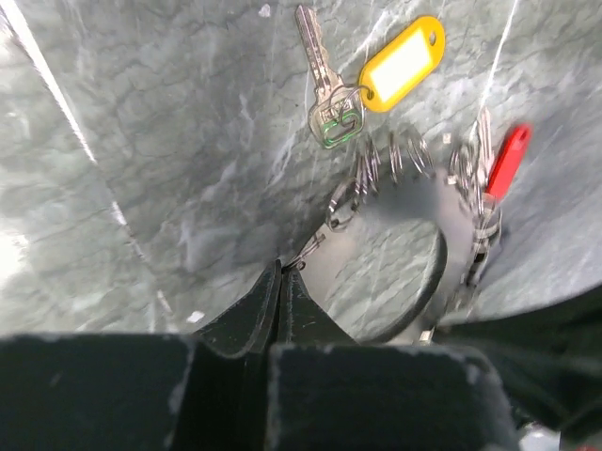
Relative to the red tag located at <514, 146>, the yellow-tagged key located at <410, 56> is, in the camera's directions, 7.7 cm to the left, 2.5 cm up and 5.6 cm back.
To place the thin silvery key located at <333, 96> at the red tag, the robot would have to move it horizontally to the right in the image.
